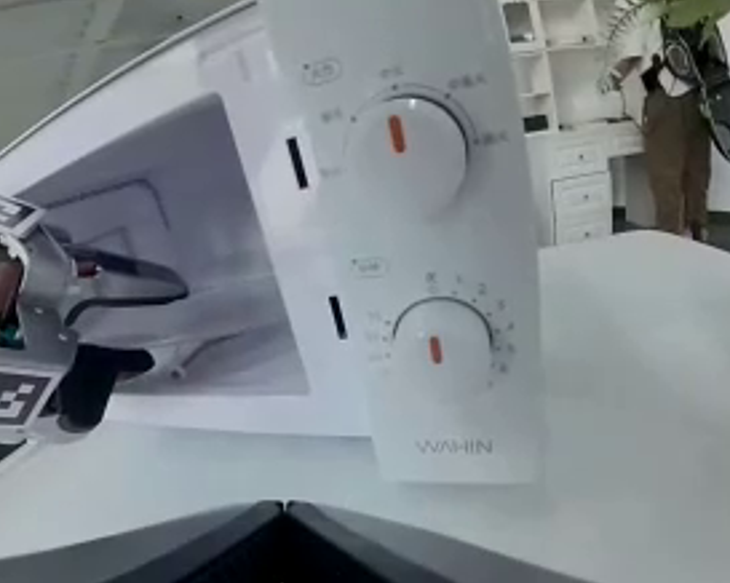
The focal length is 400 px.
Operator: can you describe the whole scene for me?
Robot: a microwave with two round dials sits on a pale tabletop, seen at a tilt. a robot gripper with black fingers and black and white markers is in front of it on the left. behind the table there are some shelves and drawers, with a person in brown trousers and some green leaves at the top right.
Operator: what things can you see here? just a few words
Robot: microwave, gripper, table, drawers, plant, person
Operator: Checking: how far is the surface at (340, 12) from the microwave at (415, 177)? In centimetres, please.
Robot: About 6.0 cm apart.
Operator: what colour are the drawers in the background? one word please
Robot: white
